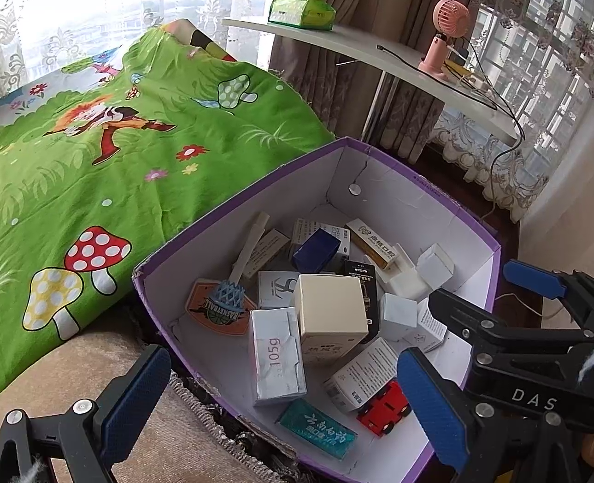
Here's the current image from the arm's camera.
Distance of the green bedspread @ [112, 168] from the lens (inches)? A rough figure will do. About 10 in.
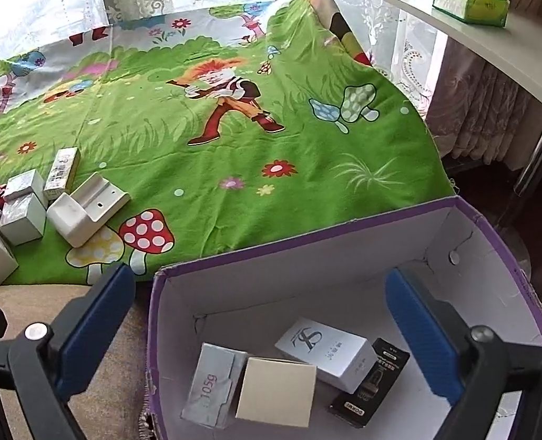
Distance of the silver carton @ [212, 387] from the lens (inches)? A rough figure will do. About 9 in.
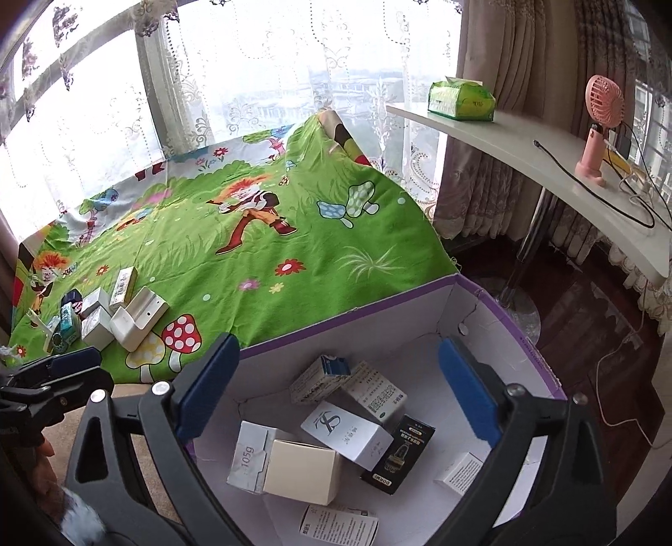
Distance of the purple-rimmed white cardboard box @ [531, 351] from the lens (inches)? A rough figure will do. About 7 in.
